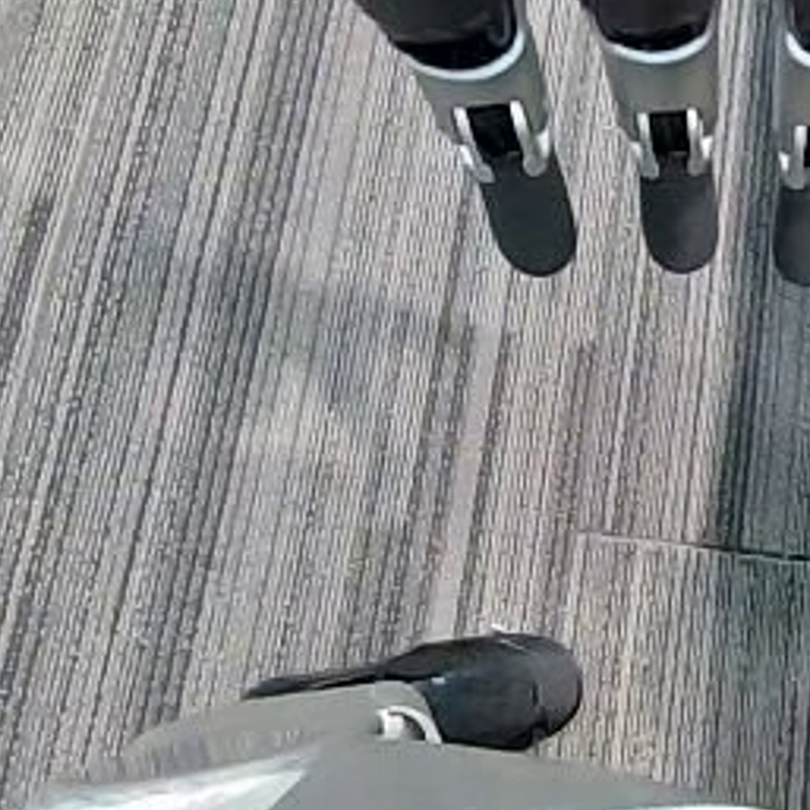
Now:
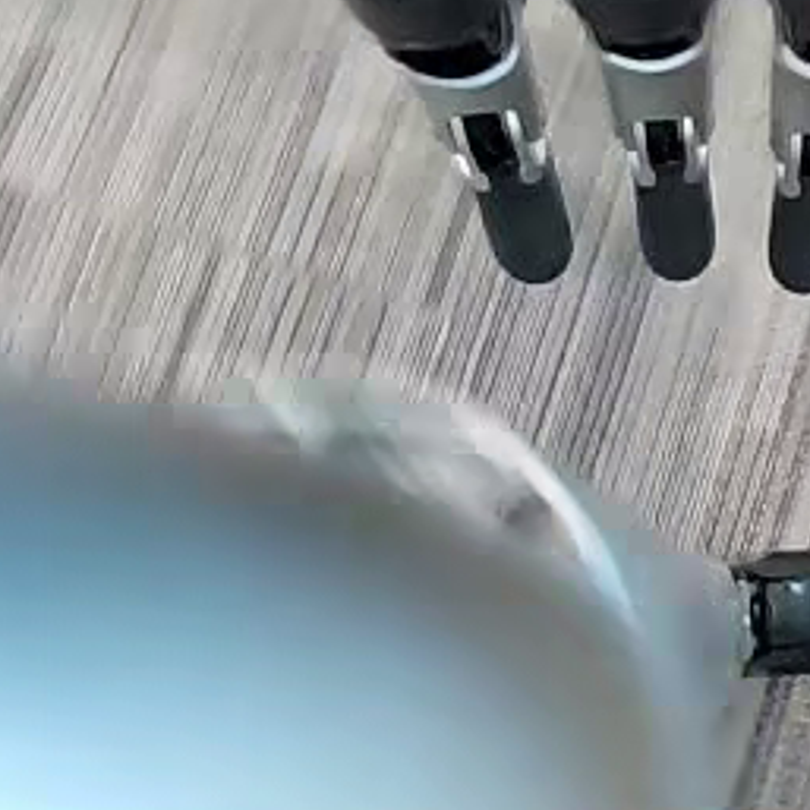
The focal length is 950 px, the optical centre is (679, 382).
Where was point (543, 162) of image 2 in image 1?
on the gripper
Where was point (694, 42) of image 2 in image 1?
on the gripper
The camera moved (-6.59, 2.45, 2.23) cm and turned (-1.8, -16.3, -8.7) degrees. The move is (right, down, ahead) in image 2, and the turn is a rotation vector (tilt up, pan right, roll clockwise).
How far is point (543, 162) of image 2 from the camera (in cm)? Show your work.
Match in image 1: it moves with the camera, so can't triangulate
Depth ≈ 15.2 cm
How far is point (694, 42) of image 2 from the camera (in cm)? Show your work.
Match in image 1: it moves with the camera, so can't triangulate
Depth ≈ 14.3 cm
